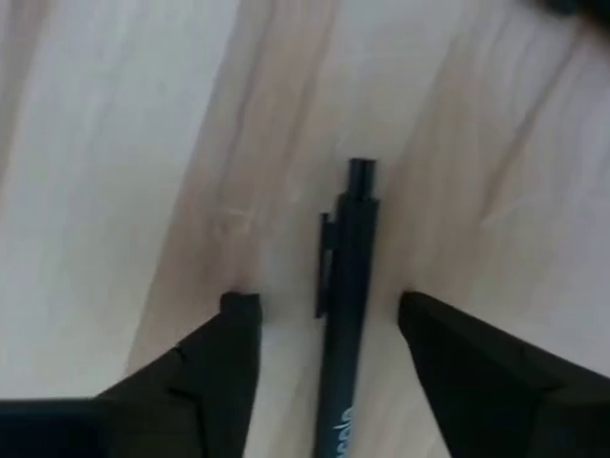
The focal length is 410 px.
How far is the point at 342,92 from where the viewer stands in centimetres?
6.6

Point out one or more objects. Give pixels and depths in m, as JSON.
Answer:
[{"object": "black pen", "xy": [345, 305], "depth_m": 0.076}]

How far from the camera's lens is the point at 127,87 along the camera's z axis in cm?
6.7

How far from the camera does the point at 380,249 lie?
7.4cm

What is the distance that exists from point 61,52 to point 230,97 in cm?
2.8

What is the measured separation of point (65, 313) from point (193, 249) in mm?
30

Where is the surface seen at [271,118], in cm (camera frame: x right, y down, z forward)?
(-0.6, -1.8, 6.7)

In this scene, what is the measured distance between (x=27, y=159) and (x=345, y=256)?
58mm

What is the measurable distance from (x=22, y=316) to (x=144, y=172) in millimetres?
40

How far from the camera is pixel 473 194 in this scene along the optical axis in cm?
7.0

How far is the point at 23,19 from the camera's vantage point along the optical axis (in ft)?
0.212

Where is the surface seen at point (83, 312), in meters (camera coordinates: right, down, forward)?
(-0.044, 0.016, 0.079)

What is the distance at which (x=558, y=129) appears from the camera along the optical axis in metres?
0.069

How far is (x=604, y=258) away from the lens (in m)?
0.073

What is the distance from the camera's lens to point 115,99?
0.219 ft
